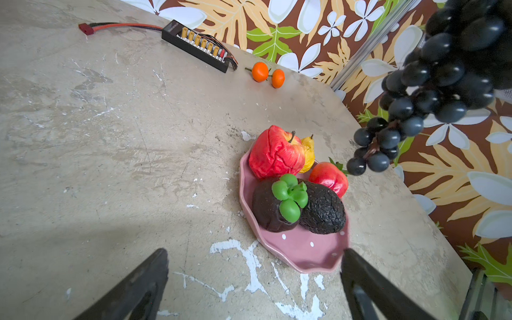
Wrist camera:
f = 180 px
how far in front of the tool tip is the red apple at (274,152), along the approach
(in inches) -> 5.5 in along the approach axis.
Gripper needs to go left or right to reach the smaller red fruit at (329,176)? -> Confirmed: right.
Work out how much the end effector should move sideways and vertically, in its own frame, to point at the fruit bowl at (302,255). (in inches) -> To center the fruit bowl at (302,255) on the tool axis, the gripper moves 2.4 in right and 4.6 in down.
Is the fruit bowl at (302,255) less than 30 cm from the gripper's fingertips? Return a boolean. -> true
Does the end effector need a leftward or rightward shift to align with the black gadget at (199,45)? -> left
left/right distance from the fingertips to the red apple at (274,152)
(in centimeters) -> From here, 2.4 cm right.
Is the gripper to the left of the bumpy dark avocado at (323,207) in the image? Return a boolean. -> true
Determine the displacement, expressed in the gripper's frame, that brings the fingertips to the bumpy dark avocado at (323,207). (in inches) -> Move the gripper 3.3 in right, 2.4 in down and 4.2 in forward.
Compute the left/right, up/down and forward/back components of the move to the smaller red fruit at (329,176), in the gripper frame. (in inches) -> The hand-frame displacement from the fingertips to the smaller red fruit at (329,176) is 4.5 in right, 2.4 in down and 6.8 in forward.
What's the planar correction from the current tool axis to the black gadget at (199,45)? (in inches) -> The in-plane displacement from the gripper axis to the black gadget at (199,45) amounts to 4.7 in left and 4.6 in up.
